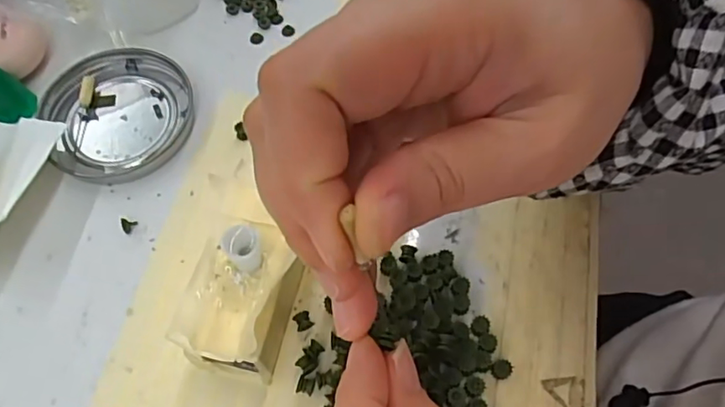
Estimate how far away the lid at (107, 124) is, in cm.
29.2
